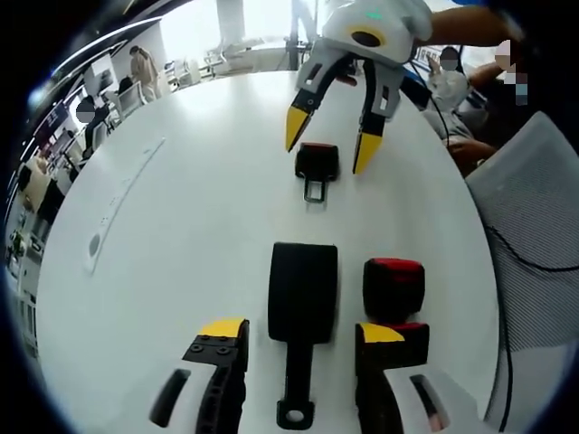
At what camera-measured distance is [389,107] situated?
0.480 ft

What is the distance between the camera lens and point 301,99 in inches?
6.27

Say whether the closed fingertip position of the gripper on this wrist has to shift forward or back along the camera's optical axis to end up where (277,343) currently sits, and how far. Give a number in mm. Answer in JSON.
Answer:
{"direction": "forward", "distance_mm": 22}

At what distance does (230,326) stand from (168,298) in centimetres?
10.9

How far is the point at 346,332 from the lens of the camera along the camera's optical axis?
0.461ft

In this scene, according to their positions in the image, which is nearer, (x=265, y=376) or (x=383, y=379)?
(x=383, y=379)

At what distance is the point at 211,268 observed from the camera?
0.548 feet

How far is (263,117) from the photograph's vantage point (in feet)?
0.99

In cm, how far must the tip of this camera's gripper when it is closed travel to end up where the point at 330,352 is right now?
4.9

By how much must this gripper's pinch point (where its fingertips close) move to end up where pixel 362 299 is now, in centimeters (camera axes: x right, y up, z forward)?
(5.2, -0.2, 3.8)

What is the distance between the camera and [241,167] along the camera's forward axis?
0.23m

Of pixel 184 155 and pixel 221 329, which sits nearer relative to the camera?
pixel 221 329

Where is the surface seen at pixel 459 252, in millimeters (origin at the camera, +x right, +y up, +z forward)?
(195, -27, 173)

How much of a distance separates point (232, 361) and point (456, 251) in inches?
9.70

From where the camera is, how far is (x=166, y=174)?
9.24 inches

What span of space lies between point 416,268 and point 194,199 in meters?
0.25

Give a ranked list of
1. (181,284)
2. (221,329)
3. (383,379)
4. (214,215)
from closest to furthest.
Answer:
(383,379) < (221,329) < (181,284) < (214,215)

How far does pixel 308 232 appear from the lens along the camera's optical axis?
186 mm

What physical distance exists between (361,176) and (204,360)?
0.24 meters

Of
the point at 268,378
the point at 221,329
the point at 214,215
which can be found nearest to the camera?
the point at 221,329

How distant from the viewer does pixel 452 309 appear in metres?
0.14

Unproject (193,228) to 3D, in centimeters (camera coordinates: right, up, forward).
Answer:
(-11.6, 0.2, 18.8)

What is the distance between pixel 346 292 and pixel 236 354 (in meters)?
0.11

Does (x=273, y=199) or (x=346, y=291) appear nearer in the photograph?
(x=346, y=291)

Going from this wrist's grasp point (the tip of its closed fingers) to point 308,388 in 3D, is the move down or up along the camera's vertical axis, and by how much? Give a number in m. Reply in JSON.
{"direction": "down", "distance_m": 0.064}

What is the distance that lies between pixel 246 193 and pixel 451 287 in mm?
256

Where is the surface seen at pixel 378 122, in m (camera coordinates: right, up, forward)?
(0.079, 0.108, 0.158)
